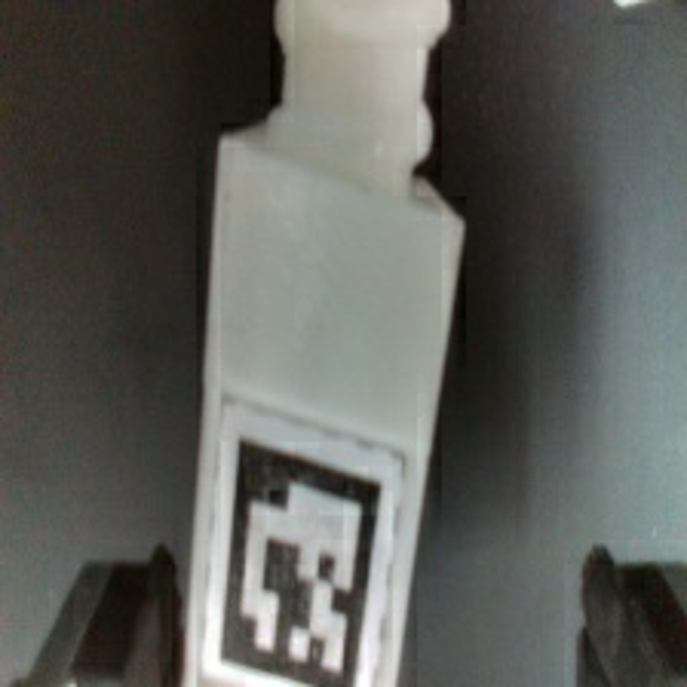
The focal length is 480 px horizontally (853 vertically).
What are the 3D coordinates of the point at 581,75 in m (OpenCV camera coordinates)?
(0.041, -0.026, 0.086)

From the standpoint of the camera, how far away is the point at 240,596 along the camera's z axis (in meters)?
0.07

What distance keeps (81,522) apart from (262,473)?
55mm

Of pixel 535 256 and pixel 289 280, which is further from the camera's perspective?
pixel 535 256

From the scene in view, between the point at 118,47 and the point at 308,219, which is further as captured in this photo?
the point at 118,47

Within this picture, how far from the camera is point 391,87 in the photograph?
6.9cm

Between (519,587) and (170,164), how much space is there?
84 millimetres

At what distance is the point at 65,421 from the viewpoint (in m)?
0.10

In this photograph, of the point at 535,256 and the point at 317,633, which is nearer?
the point at 317,633

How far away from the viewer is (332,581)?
2.67 inches

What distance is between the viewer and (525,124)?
87 millimetres

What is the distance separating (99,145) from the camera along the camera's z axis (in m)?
0.09

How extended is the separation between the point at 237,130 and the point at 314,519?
44 mm

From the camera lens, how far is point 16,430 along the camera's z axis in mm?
96

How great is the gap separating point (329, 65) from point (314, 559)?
3.9 cm

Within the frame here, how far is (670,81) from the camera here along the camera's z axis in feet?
0.28

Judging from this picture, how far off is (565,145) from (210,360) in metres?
0.07

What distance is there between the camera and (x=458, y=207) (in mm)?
89

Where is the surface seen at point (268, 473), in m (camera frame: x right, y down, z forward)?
(-0.011, 0.010, 0.065)

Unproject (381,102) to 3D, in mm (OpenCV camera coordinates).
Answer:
(5, -19, 69)
